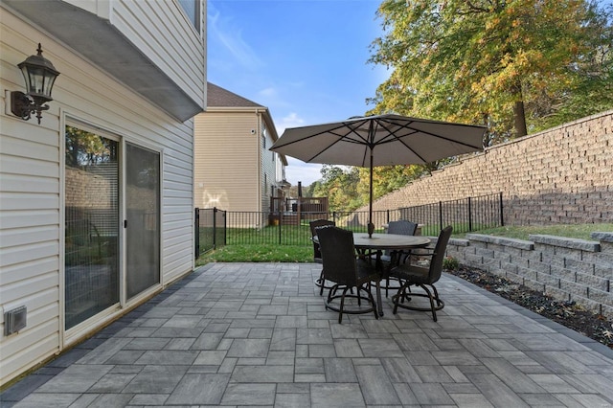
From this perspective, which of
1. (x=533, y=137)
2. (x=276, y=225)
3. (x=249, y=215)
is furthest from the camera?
(x=276, y=225)

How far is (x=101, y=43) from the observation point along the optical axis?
253 cm

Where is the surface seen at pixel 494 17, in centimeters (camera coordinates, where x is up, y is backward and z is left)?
(490, -791, -495)

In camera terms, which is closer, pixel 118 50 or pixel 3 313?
pixel 3 313

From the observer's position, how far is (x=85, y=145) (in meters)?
2.87

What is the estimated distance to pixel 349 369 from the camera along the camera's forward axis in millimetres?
2223

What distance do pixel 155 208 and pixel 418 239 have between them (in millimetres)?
3477

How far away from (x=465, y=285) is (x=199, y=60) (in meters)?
5.21

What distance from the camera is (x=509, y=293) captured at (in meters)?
4.01

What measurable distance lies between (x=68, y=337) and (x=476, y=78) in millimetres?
10811

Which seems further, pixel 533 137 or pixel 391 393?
pixel 533 137

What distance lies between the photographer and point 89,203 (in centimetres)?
289

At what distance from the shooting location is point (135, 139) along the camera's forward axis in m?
3.61

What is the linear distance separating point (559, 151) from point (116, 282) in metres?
8.02

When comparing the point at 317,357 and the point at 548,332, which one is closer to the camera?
the point at 317,357

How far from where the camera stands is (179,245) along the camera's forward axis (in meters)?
4.93

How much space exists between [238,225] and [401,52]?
8706 millimetres

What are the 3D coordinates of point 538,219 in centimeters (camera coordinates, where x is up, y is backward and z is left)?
(-34, -650, -502)

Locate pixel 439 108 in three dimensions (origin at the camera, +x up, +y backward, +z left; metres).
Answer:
(3.13, -9.88, -4.36)

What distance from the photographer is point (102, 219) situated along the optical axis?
306 cm

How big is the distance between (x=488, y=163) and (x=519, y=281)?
5.19 m

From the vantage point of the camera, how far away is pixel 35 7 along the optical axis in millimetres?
2025

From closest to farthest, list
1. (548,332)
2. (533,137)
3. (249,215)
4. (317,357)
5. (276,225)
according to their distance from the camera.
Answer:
(317,357) → (548,332) → (533,137) → (249,215) → (276,225)
